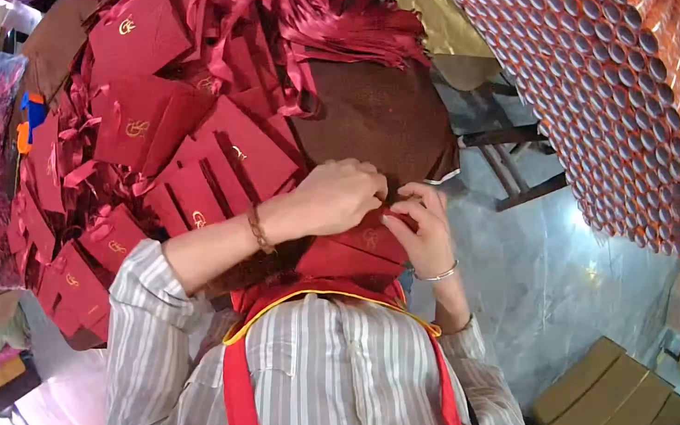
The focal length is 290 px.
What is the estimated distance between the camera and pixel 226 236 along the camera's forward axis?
241 millimetres

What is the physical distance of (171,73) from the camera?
0.272 metres

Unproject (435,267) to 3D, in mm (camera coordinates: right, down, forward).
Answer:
(114, 65, 323)

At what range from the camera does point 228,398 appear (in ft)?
0.535

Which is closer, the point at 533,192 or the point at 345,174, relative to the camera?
the point at 345,174

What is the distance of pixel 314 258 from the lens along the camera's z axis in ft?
1.241

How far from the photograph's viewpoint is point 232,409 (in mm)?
155

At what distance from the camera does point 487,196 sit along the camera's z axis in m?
0.901

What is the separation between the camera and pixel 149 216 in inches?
14.70

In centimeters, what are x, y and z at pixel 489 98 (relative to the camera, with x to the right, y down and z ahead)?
(58.1, -42.7, 91.7)

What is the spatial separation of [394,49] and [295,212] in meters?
0.289

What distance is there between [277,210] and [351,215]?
0.230 ft

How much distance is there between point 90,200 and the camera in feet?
1.078

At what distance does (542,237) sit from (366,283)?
0.956 m

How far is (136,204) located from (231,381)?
1.081 ft

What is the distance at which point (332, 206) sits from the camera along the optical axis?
26.4 cm

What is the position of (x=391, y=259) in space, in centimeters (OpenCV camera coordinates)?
(7.2, 6.5, 39.0)

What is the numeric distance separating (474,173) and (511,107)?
34.0cm

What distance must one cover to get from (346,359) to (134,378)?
171mm
